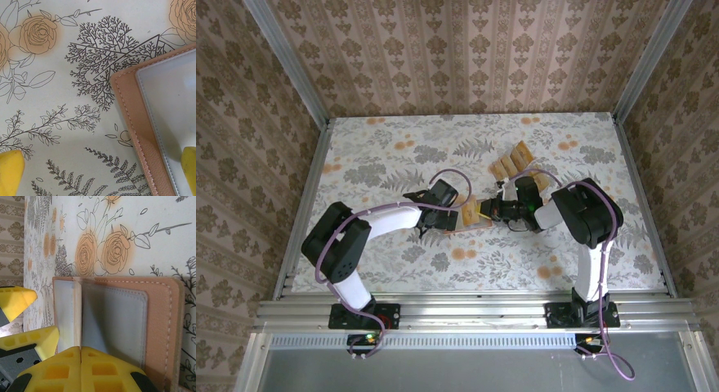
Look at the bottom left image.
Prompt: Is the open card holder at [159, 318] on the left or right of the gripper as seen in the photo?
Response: Right

